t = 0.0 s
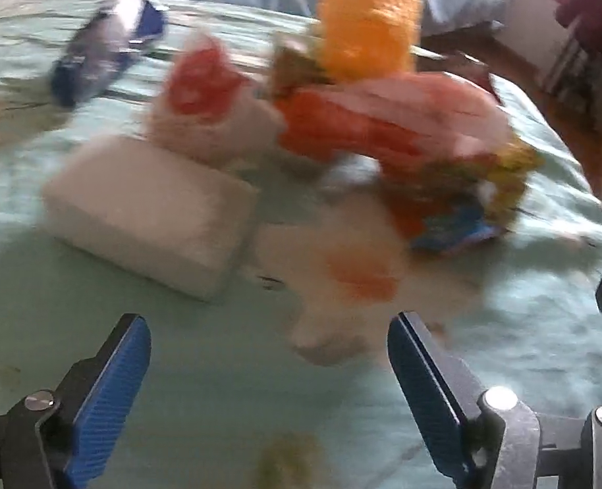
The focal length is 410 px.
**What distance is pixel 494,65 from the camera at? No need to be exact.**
Close to 200 centimeters.

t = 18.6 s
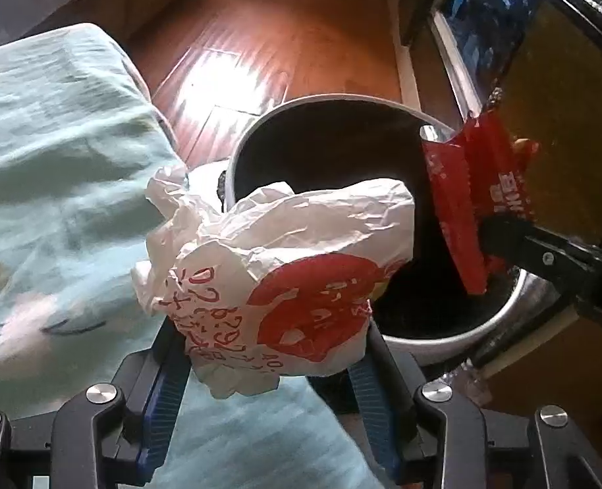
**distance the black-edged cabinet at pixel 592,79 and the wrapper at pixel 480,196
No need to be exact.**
It comes to 31 centimeters.

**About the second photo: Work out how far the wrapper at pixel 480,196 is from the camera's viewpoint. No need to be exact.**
About 16 centimeters.

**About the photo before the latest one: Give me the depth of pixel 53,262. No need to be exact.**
Maybe 17 centimeters.

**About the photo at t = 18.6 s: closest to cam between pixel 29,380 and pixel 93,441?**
That's pixel 93,441.

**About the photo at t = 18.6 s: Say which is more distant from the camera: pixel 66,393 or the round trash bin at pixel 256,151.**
Probably the round trash bin at pixel 256,151.

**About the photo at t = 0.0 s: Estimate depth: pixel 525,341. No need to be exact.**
Around 21 centimeters.

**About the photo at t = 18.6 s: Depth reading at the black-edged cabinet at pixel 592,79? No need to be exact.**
32 centimeters or so.

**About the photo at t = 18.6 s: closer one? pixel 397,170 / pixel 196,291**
Pixel 196,291 sits closer.

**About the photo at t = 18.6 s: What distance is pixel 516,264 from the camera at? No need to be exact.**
Around 15 centimeters.

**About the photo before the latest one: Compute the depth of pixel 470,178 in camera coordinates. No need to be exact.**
Somewhere near 22 centimeters.

